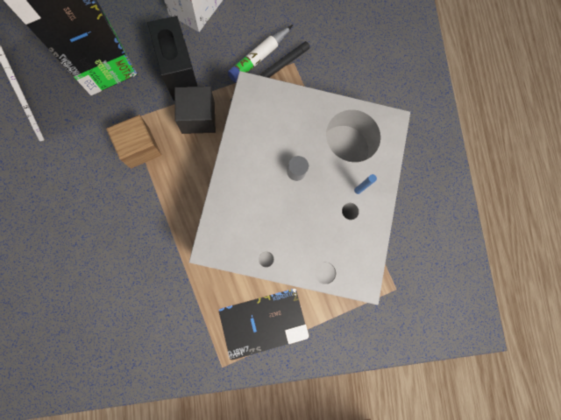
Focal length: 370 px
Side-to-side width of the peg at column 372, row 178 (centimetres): 0.7
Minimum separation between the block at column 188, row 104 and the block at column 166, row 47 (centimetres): 0.5
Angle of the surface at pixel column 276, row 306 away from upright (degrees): 90
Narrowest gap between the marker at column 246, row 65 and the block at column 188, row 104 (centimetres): 3.4
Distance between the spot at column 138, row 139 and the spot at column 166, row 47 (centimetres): 10.3
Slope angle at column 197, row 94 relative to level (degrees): 0
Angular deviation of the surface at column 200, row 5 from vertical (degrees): 0
